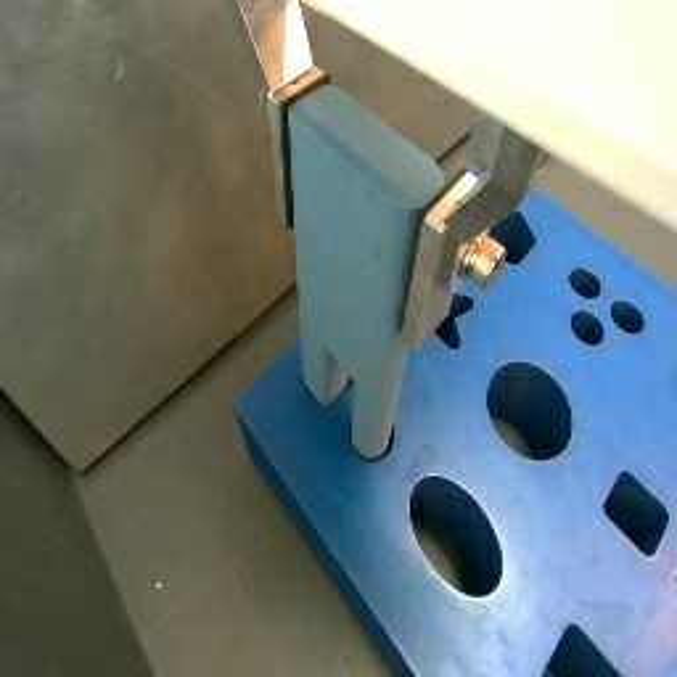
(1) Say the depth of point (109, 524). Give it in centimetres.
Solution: 24.2 cm.
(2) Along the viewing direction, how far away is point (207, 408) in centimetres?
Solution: 27.6 cm.
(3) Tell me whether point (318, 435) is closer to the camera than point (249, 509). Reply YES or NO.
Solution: YES.
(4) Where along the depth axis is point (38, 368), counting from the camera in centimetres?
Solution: 23.3 cm.
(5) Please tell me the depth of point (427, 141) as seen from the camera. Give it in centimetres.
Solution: 36.9 cm.
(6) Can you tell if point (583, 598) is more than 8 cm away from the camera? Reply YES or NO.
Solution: YES.
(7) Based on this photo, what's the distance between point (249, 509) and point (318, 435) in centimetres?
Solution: 6.7 cm.
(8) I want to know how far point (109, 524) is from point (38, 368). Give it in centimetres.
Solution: 7.9 cm.
